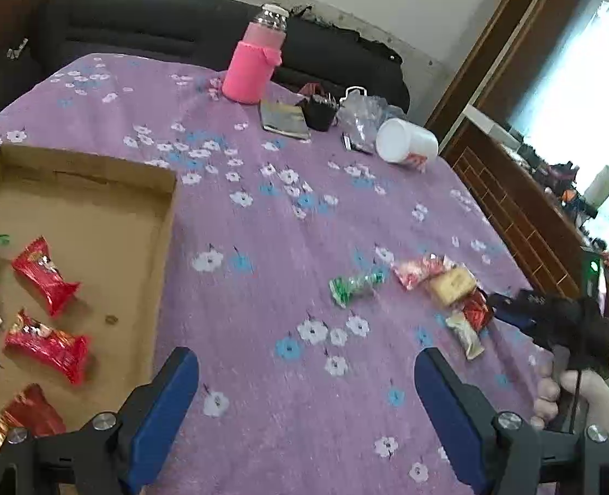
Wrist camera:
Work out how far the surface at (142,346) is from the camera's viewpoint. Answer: 19 cm
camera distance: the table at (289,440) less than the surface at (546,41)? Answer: yes
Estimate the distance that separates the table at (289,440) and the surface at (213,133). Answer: 39 cm
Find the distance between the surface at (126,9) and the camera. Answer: 99 cm
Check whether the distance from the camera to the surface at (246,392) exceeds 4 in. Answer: yes
